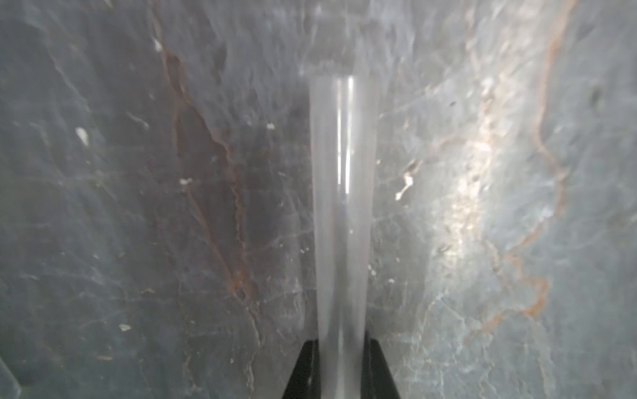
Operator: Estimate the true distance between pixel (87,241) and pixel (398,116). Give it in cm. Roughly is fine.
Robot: 11cm or so.
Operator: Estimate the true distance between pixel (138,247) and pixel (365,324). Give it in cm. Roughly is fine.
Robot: 8cm or so.
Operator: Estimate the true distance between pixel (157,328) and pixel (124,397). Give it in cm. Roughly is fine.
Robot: 4cm or so.
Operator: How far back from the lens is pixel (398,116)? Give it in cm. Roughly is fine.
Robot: 7cm, roughly.
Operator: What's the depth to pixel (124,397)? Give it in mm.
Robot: I'd say 125mm.
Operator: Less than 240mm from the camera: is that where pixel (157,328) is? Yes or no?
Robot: Yes
